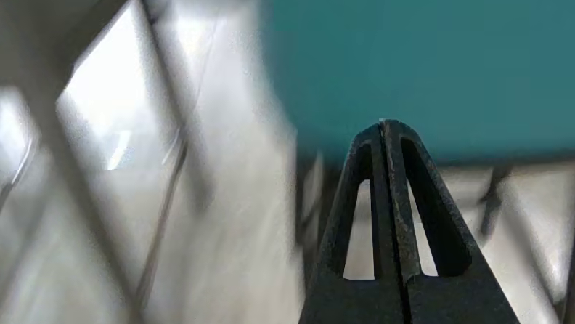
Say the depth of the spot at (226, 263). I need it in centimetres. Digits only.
98.6
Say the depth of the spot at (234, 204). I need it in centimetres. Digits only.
112.2
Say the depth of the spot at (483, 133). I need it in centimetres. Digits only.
32.4
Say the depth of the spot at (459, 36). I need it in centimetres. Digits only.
26.5
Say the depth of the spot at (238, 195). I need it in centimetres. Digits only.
114.4
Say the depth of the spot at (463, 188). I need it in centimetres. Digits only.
110.4
